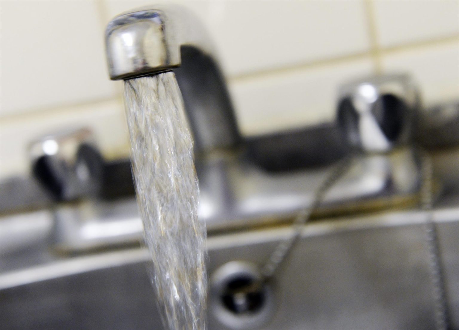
**Question:** Could a parallel gripper set to 1.4 cm close around the sink drain hole seen at (243, 295)? Format: JSON
**Answer:** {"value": false}

**Question:** how far is it the sink drain hole seen at (243, 295) to the chrome fixture seen at (180, 56)
Answer in centimetres. Format: JSON
**Answer:** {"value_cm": 15.5}

